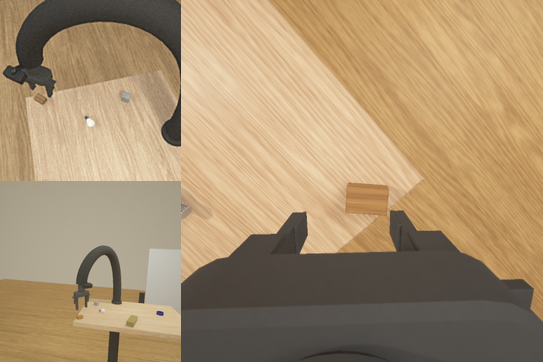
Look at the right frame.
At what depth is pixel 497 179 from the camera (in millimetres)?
934

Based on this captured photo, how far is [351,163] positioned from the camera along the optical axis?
0.207 m

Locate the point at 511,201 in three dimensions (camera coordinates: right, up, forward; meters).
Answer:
(0.663, -0.092, 0.954)

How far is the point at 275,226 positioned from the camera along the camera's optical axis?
0.221 meters

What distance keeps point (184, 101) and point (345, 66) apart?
2.492 ft

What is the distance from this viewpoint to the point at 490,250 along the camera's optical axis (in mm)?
1001

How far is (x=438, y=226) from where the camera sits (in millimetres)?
978

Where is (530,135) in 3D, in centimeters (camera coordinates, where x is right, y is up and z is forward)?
(70.1, 19.0, 89.7)

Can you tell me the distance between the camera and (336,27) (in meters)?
0.820

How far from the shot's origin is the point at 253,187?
0.212m

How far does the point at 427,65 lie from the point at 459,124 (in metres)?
0.269

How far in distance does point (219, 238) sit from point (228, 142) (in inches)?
3.97

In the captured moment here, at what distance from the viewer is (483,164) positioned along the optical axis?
922mm

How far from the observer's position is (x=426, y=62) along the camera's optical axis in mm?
843

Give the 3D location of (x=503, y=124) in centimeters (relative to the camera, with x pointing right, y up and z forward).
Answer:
(58.4, 23.2, 88.9)

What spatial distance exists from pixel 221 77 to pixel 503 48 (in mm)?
1019
